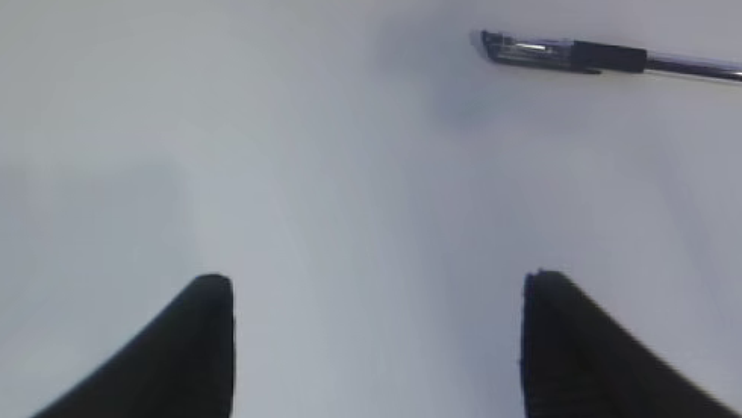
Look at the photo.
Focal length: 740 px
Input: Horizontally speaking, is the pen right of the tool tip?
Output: yes
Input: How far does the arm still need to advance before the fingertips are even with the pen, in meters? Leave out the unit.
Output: 0.20
